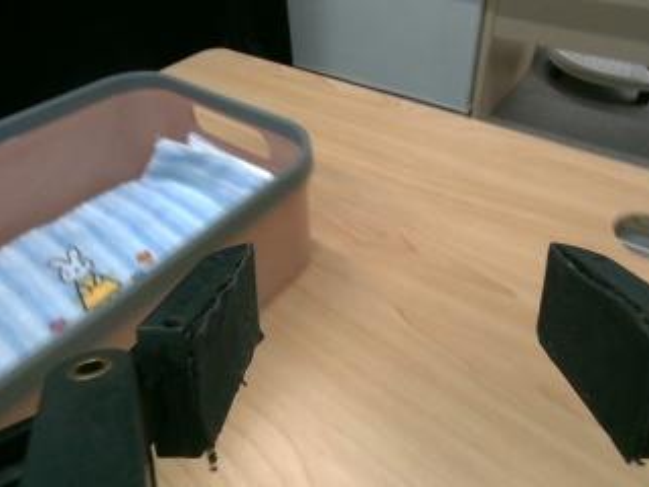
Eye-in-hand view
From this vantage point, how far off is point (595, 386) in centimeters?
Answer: 7.5cm.
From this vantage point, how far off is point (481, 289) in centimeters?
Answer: 27.5cm.
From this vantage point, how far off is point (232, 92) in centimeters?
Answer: 49.9cm.
